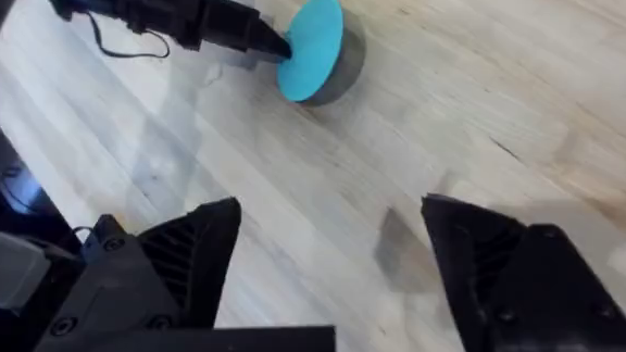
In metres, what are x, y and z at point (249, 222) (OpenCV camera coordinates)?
(-0.075, 0.055, 0.474)

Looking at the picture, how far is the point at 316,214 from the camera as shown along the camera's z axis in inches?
17.17

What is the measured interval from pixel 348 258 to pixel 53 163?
1.668 feet

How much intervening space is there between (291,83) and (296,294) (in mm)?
235

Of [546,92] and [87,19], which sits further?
[87,19]

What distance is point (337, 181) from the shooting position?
42.9 cm

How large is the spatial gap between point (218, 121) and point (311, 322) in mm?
267

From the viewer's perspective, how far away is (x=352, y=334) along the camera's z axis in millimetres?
407

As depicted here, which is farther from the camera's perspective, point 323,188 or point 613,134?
point 323,188

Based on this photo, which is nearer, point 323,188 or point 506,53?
point 506,53

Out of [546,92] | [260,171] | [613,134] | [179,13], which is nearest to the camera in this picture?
[613,134]

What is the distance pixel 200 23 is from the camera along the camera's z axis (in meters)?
0.40

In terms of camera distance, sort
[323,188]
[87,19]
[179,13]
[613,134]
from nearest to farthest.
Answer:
[613,134]
[179,13]
[323,188]
[87,19]

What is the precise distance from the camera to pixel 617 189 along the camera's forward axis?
31.9 cm

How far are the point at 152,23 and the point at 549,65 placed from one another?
1.238 feet

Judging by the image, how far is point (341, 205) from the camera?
0.42 metres

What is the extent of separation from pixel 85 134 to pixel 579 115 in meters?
0.64

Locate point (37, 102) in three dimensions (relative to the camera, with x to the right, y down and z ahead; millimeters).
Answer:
(-452, -121, 671)

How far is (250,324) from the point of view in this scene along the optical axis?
0.46 metres

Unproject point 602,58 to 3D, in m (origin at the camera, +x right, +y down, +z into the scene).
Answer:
(0.250, -0.102, 0.333)

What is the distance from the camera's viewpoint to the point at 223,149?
1.637 feet

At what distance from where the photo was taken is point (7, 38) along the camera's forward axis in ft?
2.38

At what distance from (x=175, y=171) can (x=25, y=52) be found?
0.41m
